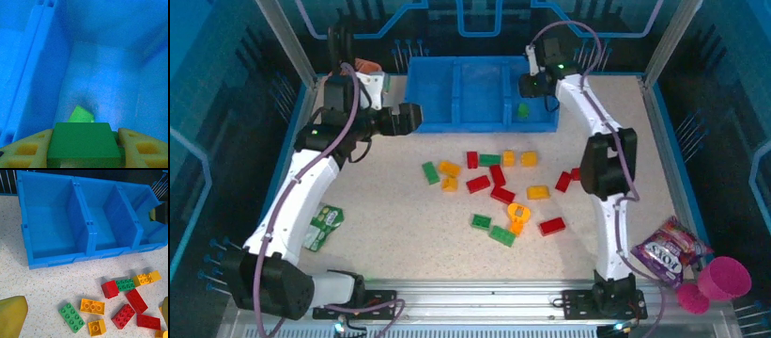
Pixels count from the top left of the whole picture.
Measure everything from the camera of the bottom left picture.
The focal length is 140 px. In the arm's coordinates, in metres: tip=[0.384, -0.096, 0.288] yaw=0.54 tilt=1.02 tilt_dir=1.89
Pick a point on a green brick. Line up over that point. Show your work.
Green brick: at (72, 317)
Spot straight below the gripper: (53, 321)
Offset right in the picture ≈ 0.039 m
Offset up in the picture ≈ 0.009 m
Picture right, in the arm's axes = (cos(yaw), sin(yaw)) = (cos(0.54), sin(0.54)) = (0.858, 0.514)
Picture up, in the arm's axes = (-sin(yaw), cos(yaw)) = (-0.514, 0.858)
Move = offset right * picture right + offset up * picture up = 0.039 * (0.858, 0.514) + 0.009 * (-0.514, 0.858) = (0.029, 0.028) m
New position = tip + move = (0.384, -0.096) + (0.029, 0.028) = (0.413, -0.068) m
Distance to move = sqrt(0.029^2 + 0.028^2) = 0.040 m
Lined up before moving (within 0.02 m)? 0.040 >= 0.02, so no
